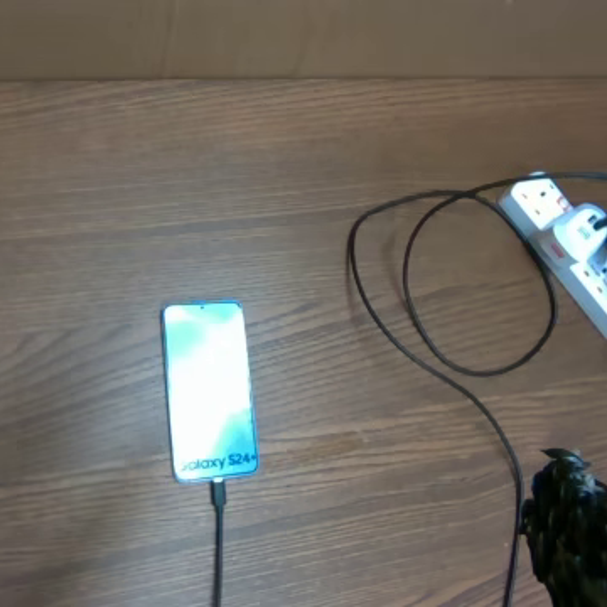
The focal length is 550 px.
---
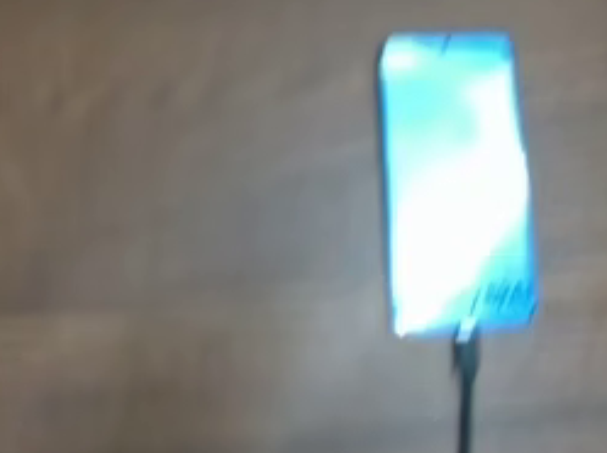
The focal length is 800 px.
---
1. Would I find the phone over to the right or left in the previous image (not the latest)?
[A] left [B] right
A
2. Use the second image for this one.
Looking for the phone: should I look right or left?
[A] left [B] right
B
